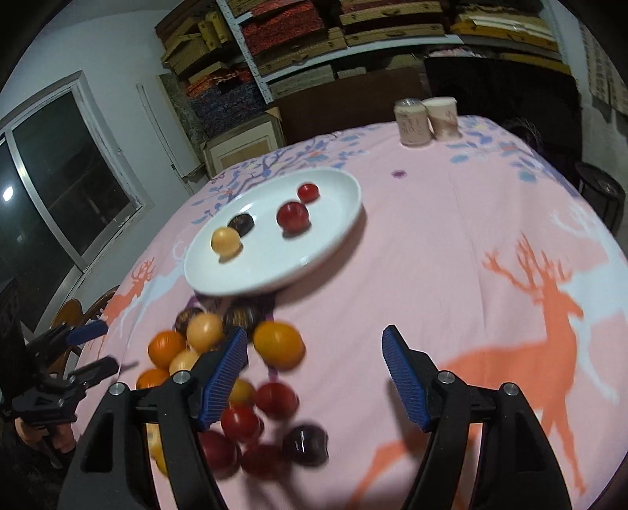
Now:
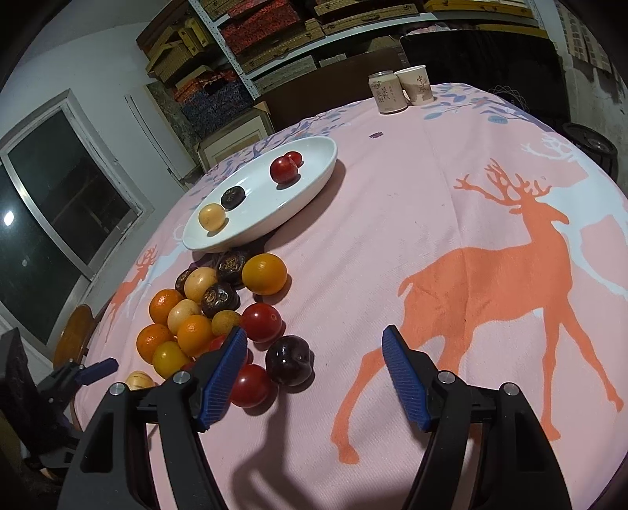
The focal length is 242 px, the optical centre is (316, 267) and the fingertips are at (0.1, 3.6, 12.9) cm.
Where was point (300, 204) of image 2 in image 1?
[317, 262]
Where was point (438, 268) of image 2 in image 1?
[458, 364]
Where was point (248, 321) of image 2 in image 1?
[263, 400]
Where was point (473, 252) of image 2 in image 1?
[493, 353]
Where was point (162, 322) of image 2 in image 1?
[164, 367]
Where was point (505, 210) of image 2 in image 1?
[528, 299]
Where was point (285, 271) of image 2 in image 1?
[301, 342]
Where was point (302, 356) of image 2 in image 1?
[319, 445]
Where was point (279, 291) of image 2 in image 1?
[294, 365]
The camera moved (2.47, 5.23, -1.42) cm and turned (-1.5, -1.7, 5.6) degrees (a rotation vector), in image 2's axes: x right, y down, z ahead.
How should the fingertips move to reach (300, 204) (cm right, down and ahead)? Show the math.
In image 1: (317, 262)
Lens distortion: small
Without the rotation = (317, 262) rotated by (1.5, 1.7, -5.6) degrees = (323, 255)
Parallax in y = 255 - 204 = 51 px
Pixels from centre = 255 - 267 = -12 px
Depth = (focal length * move down - pixels from centre * move ahead) / parallax = (242 * 5.23 - (-12) * (-1.42)) / 51 = (1265.66 - 17.04) / 51 = 1248.62 / 51 = 24.5 cm
Right of the camera = (x - centre x) * depth / focal length = (300 - 316) * 24.5 / 242 = -1.6 cm
Down from the camera = (y - centre y) * depth / focal length = (204 - 267) * 24.5 / 242 = -6.4 cm
Offset = (right, down, depth) - fingertips = (-1.6, -6.4, 24.5) - (0.1, 3.6, 12.9) = (-1.7, -10.0, 11.6) cm
Between the fingers? no
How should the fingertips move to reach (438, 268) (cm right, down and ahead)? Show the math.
In image 1: (458, 364)
Lens distortion: too large to triangulate
Depth by eye: about 14.8 cm
Right of the camera: about 8.2 cm
Down from the camera: about 0.0 cm
Offset = (right, down, depth) - fingertips = (8.2, 0.0, 14.8) - (0.1, 3.6, 12.9) = (8.1, -3.6, 1.9) cm
Between the fingers? no
